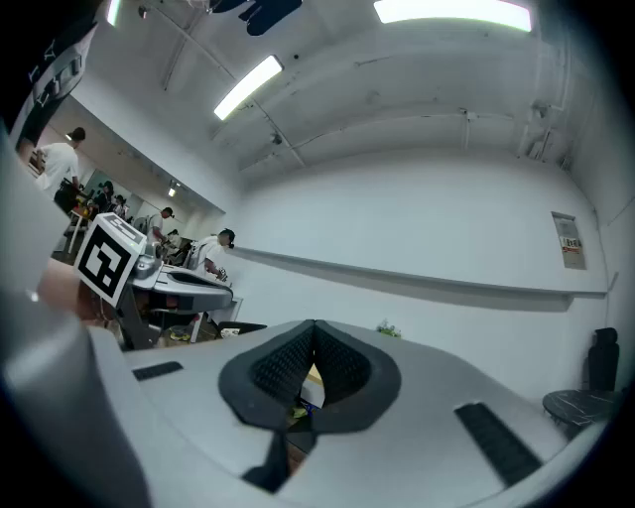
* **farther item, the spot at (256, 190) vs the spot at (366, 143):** The spot at (256, 190).
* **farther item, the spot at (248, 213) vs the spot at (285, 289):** The spot at (248, 213).
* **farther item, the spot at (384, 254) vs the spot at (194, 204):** The spot at (194, 204).
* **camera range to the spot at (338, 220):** 1.6 m.
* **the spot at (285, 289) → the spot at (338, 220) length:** 1.0 m.
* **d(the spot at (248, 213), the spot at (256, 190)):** 0.7 m.
